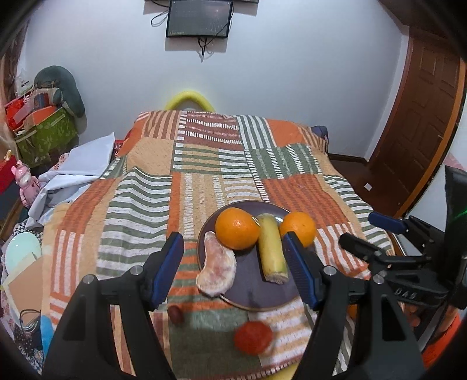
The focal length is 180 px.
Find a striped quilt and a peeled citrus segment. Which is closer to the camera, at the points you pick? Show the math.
Striped quilt: at (180, 165), depth ≈ 41.8 cm
Peeled citrus segment: at (216, 277), depth ≈ 20.9 cm
Compare the depths: 20.9 < 41.8
Closer: peeled citrus segment
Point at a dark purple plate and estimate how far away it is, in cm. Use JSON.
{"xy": [252, 293], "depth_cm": 22.2}
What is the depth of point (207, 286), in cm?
19.5
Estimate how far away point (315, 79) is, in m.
1.160
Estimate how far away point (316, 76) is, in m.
1.136
